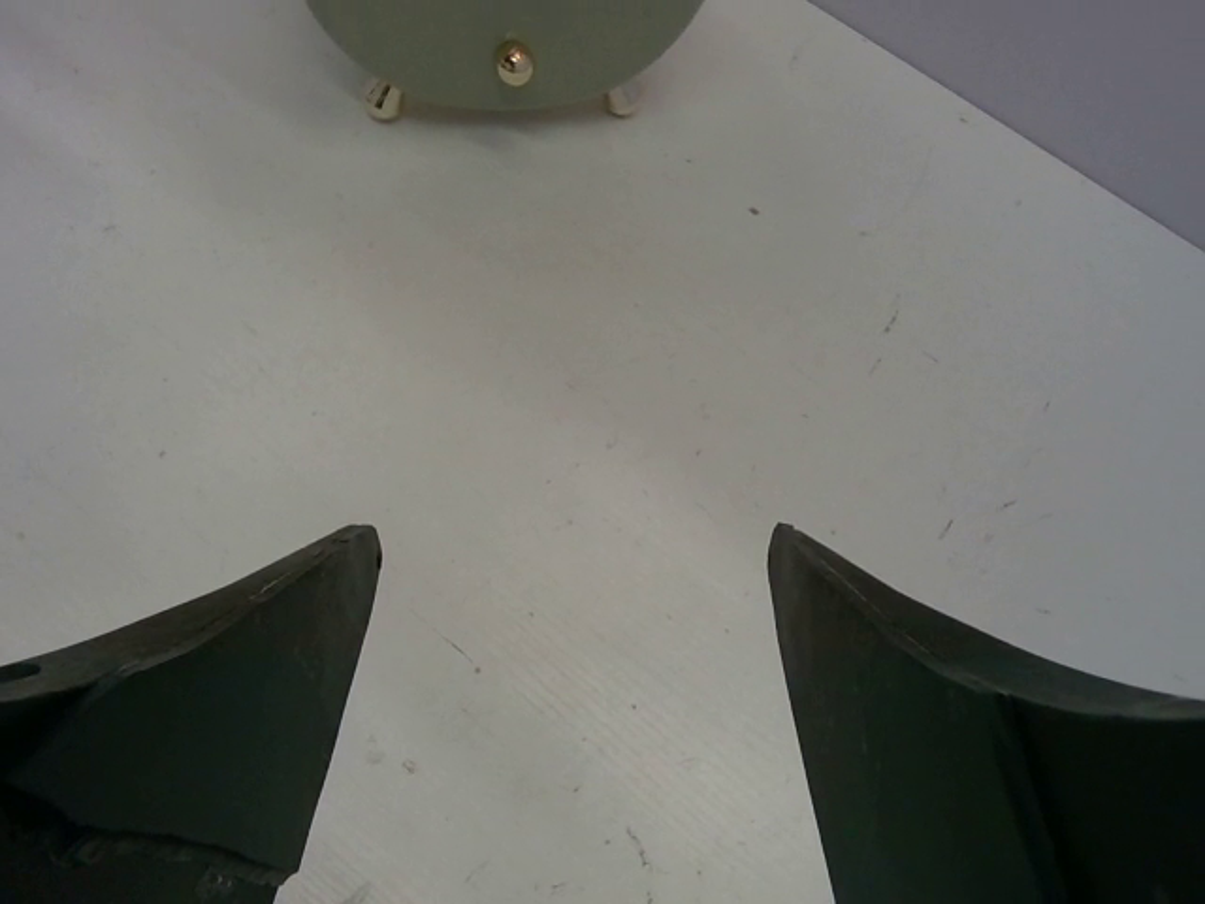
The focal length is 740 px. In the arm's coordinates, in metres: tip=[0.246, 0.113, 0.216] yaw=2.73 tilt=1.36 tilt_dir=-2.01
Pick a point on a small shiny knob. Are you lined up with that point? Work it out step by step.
Small shiny knob: at (516, 66)
Where the gripper would land if lowered vertically: (522, 704)
Offset right in the picture ≈ -0.026 m
Offset up in the picture ≈ 0.335 m
Picture right, in the arm's axes = (cos(yaw), sin(yaw)) = (cos(2.73), sin(2.73)) = (-0.916, 0.400)
Picture up, in the arm's axes = (-sin(yaw), cos(yaw)) = (-0.400, -0.916)
Move = offset right · picture right + offset up · picture up = -0.026 · (-0.916, 0.400) + 0.335 · (-0.400, -0.916) = (-0.110, -0.317) m
Goal = tip + move = (0.246, 0.113) + (-0.110, -0.317) = (0.136, -0.204) m
Distance to move = √((-0.110)² + (-0.317)²) = 0.336 m
Lined up (within 0.02 m)? 0.336 ≥ 0.02, so no
